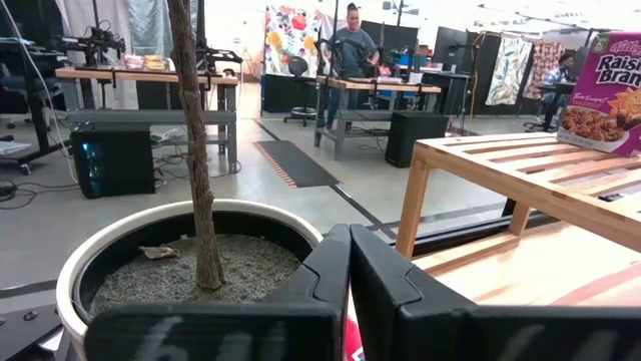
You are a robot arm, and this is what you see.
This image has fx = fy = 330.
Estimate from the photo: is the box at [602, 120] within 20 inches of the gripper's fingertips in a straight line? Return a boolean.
true
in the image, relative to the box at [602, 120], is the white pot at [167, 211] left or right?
left
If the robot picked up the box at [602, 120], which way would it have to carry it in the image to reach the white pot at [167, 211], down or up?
down
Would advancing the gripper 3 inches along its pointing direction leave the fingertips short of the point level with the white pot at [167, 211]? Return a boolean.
true
